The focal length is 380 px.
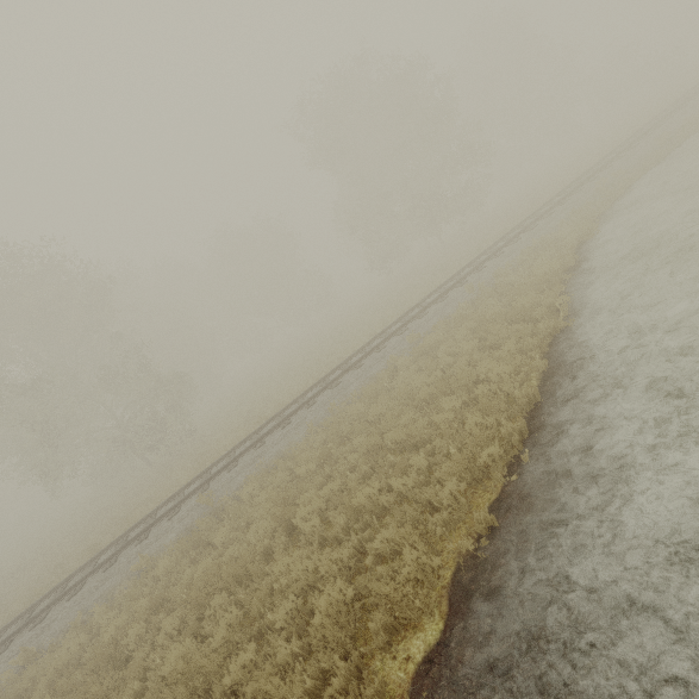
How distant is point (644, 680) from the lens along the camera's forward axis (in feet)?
11.2

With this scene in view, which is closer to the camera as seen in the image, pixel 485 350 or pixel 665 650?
pixel 665 650

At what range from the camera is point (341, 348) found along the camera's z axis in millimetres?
22811

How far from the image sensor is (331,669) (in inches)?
190

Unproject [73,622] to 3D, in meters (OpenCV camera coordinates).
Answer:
(-7.81, 7.70, 10.41)

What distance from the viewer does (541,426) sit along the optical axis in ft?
22.7

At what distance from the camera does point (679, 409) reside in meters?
5.72

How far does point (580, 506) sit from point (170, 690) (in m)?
6.65

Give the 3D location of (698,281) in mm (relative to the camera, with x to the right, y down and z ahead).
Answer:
(7411, -1436, 8347)

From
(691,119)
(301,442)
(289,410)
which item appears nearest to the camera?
(301,442)

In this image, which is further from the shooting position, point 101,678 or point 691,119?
point 691,119

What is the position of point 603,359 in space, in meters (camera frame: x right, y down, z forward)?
(5.05, 0.20, 7.74)

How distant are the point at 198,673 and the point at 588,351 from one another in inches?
367

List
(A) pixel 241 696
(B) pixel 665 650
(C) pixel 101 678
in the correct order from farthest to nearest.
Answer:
(C) pixel 101 678 → (A) pixel 241 696 → (B) pixel 665 650

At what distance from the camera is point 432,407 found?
31.5 feet

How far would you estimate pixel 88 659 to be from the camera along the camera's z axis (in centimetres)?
870

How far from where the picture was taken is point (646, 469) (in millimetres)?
5150

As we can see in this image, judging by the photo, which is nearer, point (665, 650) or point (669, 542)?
point (665, 650)

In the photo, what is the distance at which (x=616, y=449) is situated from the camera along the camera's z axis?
5672mm
